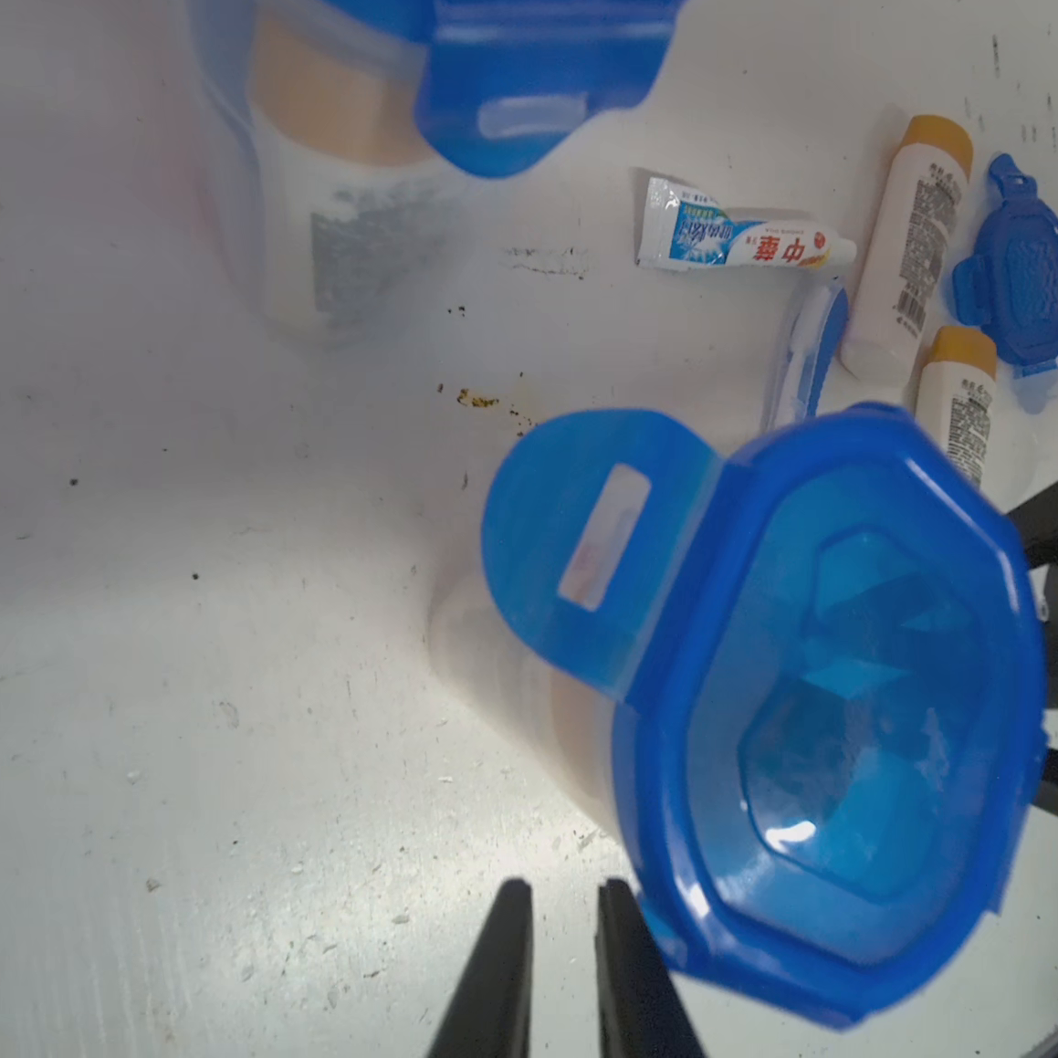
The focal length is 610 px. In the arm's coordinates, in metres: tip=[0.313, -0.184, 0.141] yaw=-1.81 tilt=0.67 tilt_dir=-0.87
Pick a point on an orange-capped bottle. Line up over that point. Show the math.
Orange-capped bottle: pixel (309, 152)
Spot straight below the gripper: (385, 731)
Error right in the image ≈ -0.034 m
Error up in the image ≈ 0.109 m
Image right, in the arm's axes = (cos(yaw), sin(yaw)) = (cos(-1.81), sin(-1.81)) = (-0.237, -0.972)
Image up, in the arm's axes = (-sin(yaw), cos(yaw)) = (0.972, -0.237)
Move = error right × image right + error up × image up = -0.034 × (-0.237, -0.972) + 0.109 × (0.972, -0.237) = (0.114, 0.007) m
Target = tip + move = (0.313, -0.184) + (0.114, 0.007) = (0.427, -0.177) m
Distance to move = √(0.114² + 0.007²) = 0.114 m
Lined up to begin with (within 0.02 m)? 0.114 ≥ 0.02, so no
